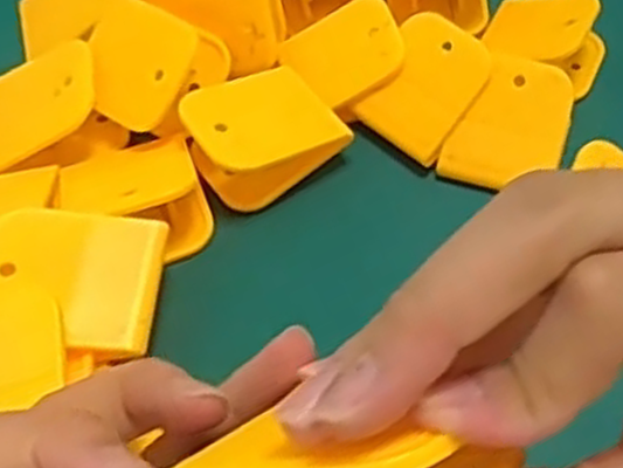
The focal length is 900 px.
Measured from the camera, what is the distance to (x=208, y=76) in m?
0.390

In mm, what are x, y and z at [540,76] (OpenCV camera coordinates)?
(93, -64, 354)

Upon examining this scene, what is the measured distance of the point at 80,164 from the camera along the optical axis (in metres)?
0.380

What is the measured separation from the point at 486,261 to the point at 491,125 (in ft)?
0.738

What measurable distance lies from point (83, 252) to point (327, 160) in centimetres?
9.7

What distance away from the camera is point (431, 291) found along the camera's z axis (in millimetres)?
146

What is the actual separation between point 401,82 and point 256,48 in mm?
62

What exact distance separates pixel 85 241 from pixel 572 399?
216 millimetres

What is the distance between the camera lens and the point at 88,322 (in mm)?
320

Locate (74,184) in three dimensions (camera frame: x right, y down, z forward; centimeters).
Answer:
(-8.3, -2.0, 36.2)

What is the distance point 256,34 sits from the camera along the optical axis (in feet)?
1.255

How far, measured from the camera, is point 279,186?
0.370m

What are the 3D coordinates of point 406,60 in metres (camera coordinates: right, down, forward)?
(0.040, -0.073, 0.373)

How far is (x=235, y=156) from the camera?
0.353m

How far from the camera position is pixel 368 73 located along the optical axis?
1.241ft

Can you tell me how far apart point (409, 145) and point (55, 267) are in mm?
136

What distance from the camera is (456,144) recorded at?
1.192 ft
